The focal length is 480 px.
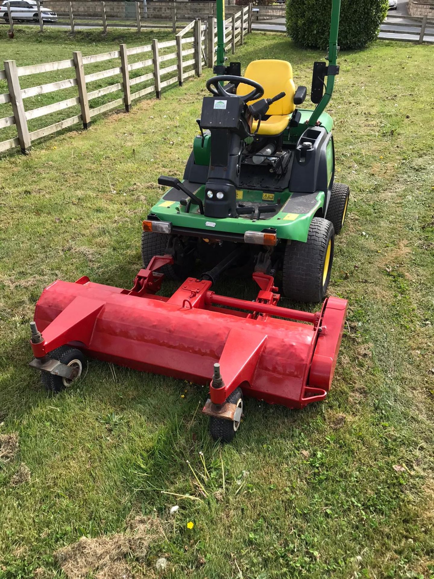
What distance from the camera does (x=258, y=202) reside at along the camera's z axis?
423 cm

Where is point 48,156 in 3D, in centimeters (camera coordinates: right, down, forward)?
(-255, -200, 728)

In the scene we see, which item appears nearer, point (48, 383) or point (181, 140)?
point (48, 383)

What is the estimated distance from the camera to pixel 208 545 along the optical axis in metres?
2.24

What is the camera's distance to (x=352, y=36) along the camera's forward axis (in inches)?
573

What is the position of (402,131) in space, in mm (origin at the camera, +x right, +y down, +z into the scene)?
(3208, -2738, 8359)

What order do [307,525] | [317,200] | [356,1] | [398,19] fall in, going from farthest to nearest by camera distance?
[398,19] > [356,1] > [317,200] > [307,525]

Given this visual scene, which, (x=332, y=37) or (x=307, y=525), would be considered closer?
(x=307, y=525)

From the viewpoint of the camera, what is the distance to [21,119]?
7.08m

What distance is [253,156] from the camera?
14.1 ft

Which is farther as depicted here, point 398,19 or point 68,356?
point 398,19

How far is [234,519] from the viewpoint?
7.71 feet

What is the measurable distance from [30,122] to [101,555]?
27.2ft

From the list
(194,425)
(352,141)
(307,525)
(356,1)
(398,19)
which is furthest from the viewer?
(398,19)

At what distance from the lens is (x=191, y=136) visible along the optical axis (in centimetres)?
832

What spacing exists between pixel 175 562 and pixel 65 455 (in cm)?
89

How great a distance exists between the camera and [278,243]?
158 inches

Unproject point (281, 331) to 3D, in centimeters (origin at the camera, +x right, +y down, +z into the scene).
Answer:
(39, 26, 295)

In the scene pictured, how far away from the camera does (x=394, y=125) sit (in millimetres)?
8672

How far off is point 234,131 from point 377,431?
230 cm

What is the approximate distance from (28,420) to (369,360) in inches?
90.3

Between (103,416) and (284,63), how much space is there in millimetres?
3604

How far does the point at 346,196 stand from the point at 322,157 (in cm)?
109
